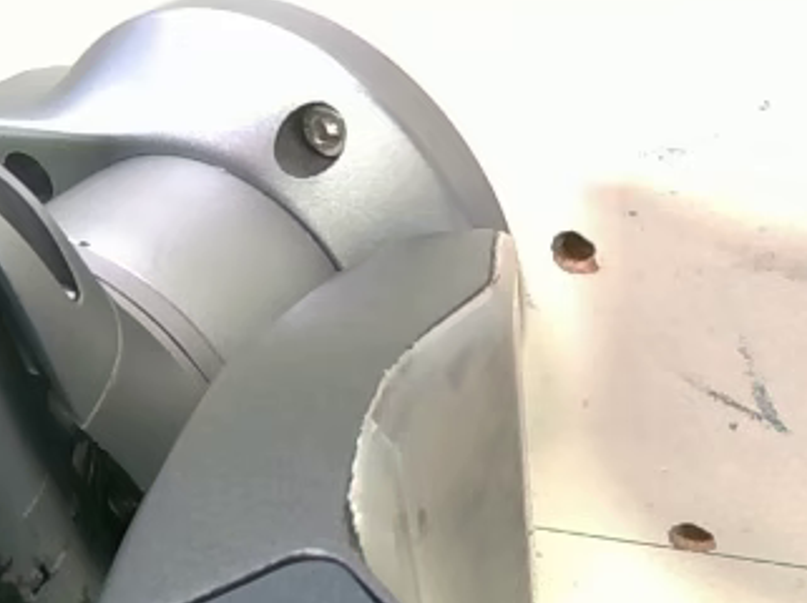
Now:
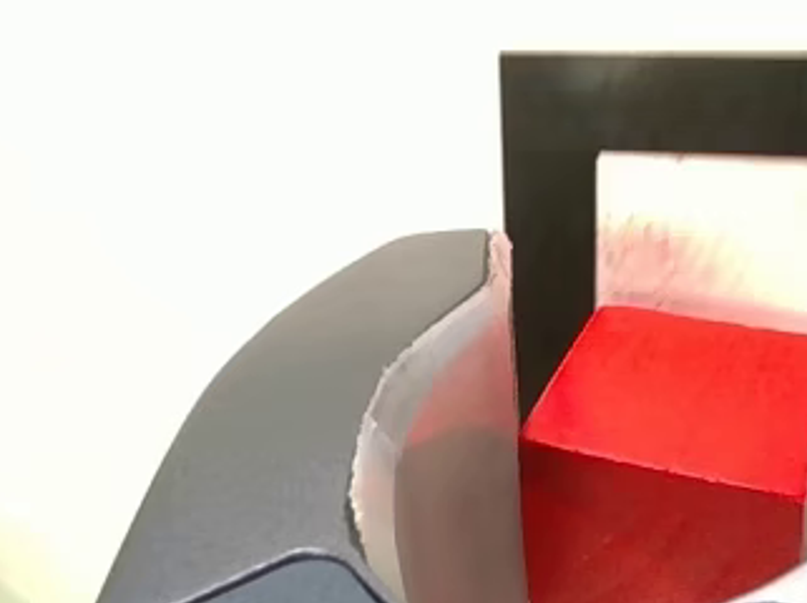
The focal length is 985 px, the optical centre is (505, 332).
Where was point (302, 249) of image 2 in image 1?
out of view
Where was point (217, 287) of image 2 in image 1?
out of view
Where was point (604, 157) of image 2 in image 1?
out of view
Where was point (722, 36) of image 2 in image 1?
out of view
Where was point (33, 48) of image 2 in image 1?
out of view
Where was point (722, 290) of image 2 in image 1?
out of view
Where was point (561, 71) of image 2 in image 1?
out of view
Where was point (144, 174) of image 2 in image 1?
out of view
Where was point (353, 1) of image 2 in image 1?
out of view
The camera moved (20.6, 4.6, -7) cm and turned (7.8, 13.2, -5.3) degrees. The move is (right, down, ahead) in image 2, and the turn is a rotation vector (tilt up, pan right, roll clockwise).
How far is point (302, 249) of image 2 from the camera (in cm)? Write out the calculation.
In image 1: out of view, so can't triangulate
Depth ≈ 20.2 cm
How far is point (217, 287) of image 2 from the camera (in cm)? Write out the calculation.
In image 1: out of view, so can't triangulate
Depth ≈ 21.1 cm
